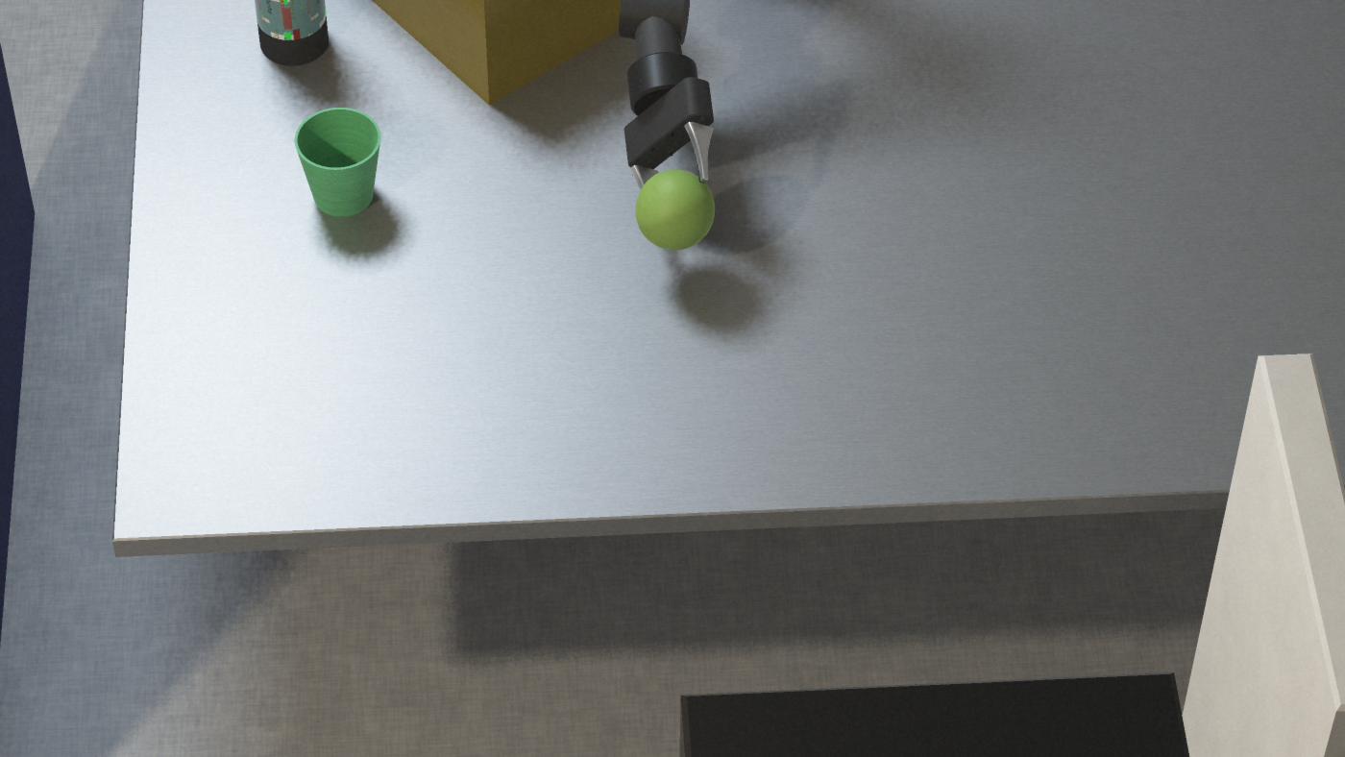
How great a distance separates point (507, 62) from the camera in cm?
373.0

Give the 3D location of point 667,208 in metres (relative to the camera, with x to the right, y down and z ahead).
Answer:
(-0.005, -0.173, 3.508)

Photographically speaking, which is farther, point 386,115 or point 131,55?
point 131,55

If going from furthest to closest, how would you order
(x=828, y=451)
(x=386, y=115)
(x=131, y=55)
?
1. (x=131, y=55)
2. (x=386, y=115)
3. (x=828, y=451)

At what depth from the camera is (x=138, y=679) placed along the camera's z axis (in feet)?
13.190

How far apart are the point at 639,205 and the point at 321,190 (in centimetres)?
34.4

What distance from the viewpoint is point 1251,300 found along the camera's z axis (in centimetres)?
358.1

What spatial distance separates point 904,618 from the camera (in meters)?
4.083

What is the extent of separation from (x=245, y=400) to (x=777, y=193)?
2.019 ft

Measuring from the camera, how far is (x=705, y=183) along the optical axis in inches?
139.46

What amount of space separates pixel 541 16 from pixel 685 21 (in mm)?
167

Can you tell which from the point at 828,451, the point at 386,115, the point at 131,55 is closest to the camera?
the point at 828,451

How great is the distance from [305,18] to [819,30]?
0.569 m

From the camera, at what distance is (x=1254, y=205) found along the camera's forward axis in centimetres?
366.7

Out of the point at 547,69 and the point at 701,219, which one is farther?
the point at 547,69

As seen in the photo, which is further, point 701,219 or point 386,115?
point 386,115

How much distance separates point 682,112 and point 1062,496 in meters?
0.558

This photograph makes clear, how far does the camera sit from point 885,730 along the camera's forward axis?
225.6 centimetres

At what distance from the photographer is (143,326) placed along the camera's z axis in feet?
11.649

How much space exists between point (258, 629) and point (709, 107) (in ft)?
3.066

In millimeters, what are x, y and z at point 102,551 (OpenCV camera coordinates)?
(-684, 208, 4139)

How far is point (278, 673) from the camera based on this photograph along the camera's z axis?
4.027 m

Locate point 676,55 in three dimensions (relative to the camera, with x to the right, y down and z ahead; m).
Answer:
(0.005, -0.337, 3.593)
